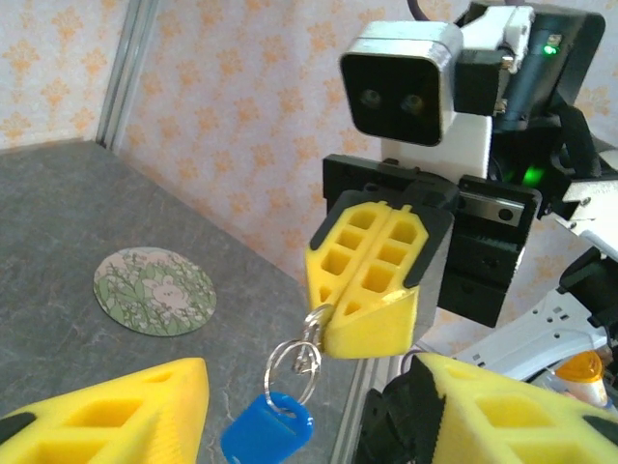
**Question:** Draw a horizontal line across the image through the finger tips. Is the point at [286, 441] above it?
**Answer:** No

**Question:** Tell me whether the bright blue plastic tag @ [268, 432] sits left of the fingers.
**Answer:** Yes

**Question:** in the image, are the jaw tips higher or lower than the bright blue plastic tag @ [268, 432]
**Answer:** Higher

